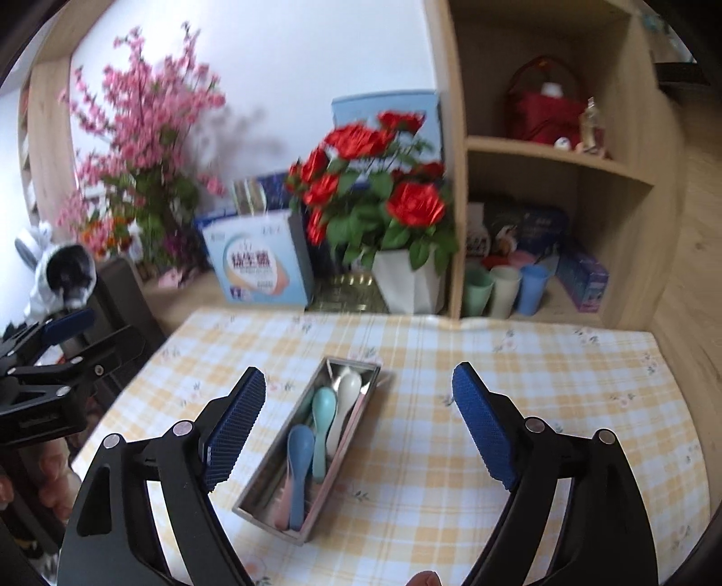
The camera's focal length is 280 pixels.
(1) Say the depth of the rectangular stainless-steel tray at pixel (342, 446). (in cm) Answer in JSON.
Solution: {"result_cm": 33.3}
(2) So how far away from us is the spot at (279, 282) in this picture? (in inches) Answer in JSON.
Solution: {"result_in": 27.3}
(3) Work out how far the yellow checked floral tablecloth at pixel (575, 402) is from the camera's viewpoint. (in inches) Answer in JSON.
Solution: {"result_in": 12.8}
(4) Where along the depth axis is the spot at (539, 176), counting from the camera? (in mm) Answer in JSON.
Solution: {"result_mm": 599}
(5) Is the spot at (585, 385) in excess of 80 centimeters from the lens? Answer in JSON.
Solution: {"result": false}
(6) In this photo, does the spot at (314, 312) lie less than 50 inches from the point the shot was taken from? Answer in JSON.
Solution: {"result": true}
